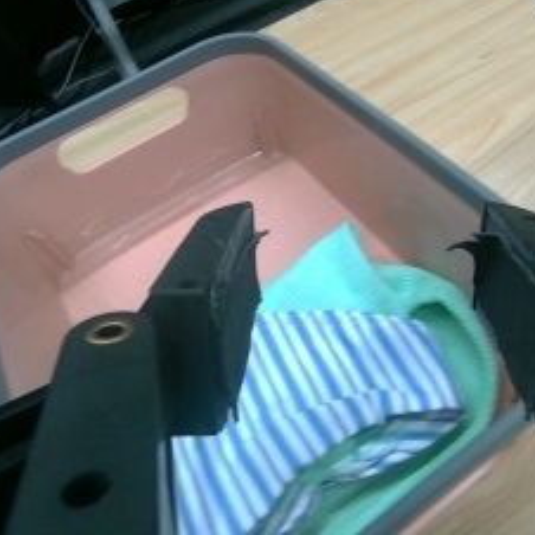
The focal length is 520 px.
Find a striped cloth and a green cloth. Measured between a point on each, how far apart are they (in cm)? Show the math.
Striped cloth: pixel (346, 375), depth ≈ 22.9 cm
Green cloth: pixel (332, 280), depth ≈ 25.8 cm
Offset across the image ≈ 4.1 cm
Depth offset = 25.8 - 22.9 = 2.9 cm
Distance = sqrt(offset across the image^2 + depth offset^2) = sqrt(4.1^2 + 2.9^2) = 5.0 cm
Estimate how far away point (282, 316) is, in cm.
24.9
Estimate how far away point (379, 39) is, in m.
0.440
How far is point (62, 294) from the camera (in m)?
0.314
